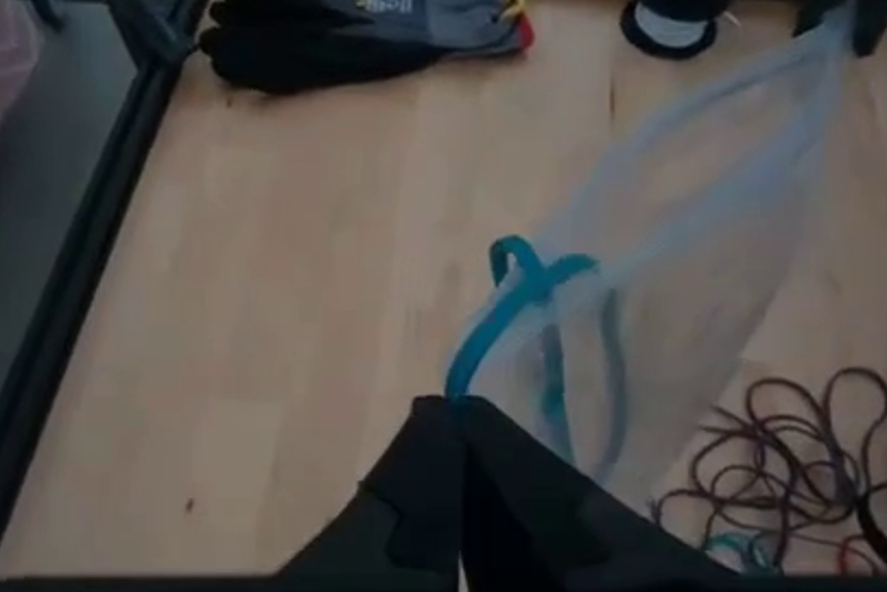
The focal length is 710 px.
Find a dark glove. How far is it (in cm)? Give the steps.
Position in the image: (330, 22)
Opposite edges: (205, 31), (522, 14)
Size in pixels = sqrt((522 - 205)**2 + (31 - 14)**2) = 317 px
Real size ~ 21.9 cm
Distance from the camera = focal length * real size / size in pixels = 710 * 21.9 / 317 = 49.1 cm
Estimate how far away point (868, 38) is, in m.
0.17
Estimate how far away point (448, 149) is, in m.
0.46
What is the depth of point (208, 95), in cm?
48.8
